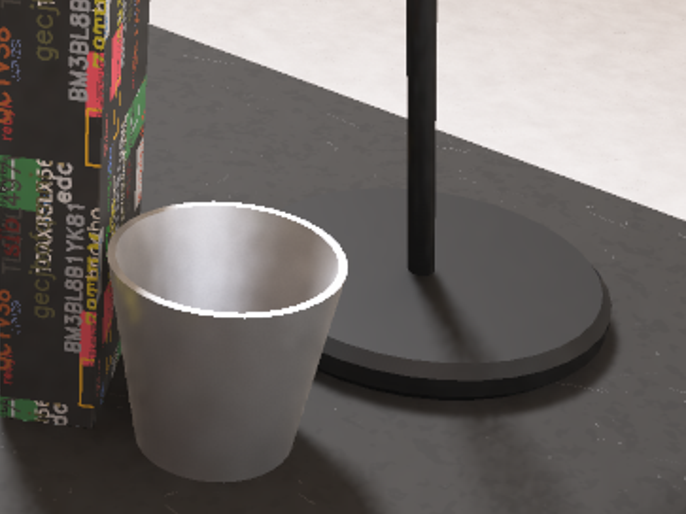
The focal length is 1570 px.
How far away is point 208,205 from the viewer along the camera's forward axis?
599mm

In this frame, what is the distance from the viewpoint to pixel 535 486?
1.950ft

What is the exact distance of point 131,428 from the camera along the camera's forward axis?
0.600m

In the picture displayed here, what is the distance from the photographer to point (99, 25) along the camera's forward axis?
0.520 m

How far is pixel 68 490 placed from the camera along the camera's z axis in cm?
56.2
